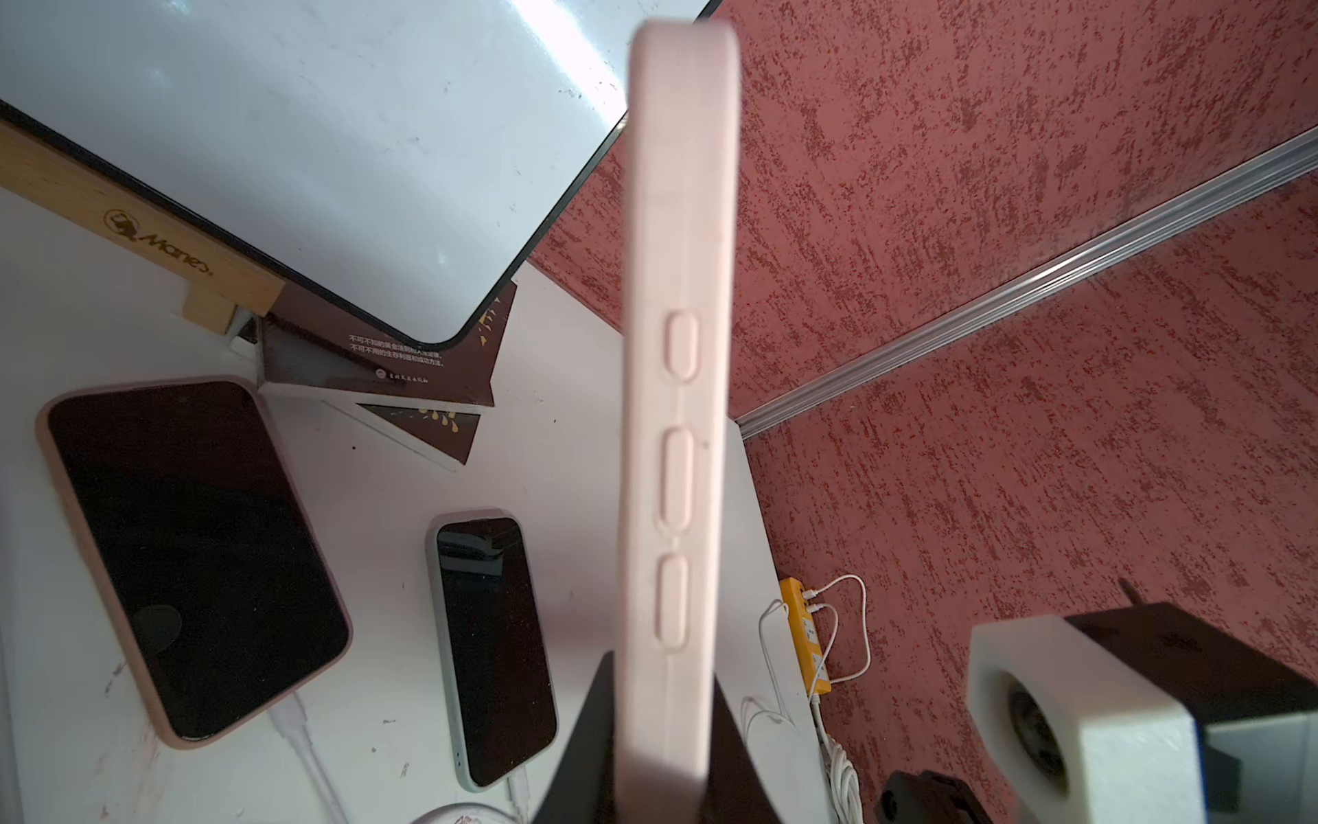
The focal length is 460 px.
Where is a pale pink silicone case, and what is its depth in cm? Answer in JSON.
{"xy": [684, 118], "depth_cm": 4.7}
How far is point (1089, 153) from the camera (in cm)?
56.8
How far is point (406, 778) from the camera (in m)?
0.246
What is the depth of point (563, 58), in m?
0.251
